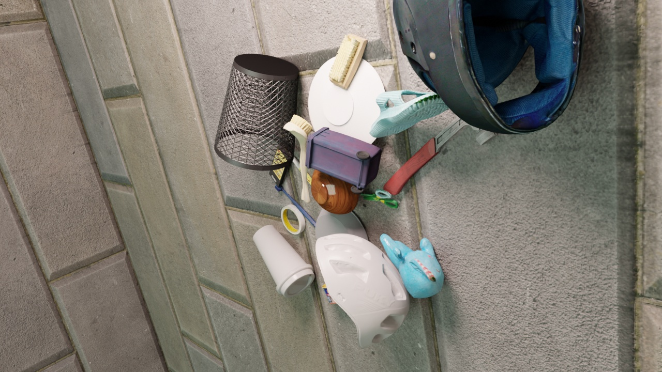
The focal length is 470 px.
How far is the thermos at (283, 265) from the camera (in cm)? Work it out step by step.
Edges: (267, 225), (298, 293)
True size across the view: about 23.8 cm
Size in pixels = sqrt((298 - 267)^2 + (293 - 225)^2) = 75 px
Depth = focal length * true size / size in pixels = 470 * 23.8 / 75 = 149.1 cm
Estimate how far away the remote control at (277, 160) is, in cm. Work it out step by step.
Edges: (283, 152), (275, 185)
True size across the view: about 10.0 cm
Size in pixels = sqrt((283 - 275)^2 + (185 - 152)^2) = 34 px
Depth = focal length * true size / size in pixels = 470 * 10.0 / 34 = 138.2 cm
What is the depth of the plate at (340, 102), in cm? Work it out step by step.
Edges: (363, 59), (363, 141)
True size across the view: about 19.0 cm
Size in pixels = 141 - 59 = 82 px
Depth = focal length * true size / size in pixels = 470 * 19.0 / 82 = 108.9 cm
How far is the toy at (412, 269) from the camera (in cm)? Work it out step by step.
Edges: (385, 233), (417, 298)
True size across the view: about 16.7 cm
Size in pixels = sqrt((417 - 385)^2 + (298 - 233)^2) = 72 px
Depth = focal length * true size / size in pixels = 470 * 16.7 / 72 = 109.0 cm
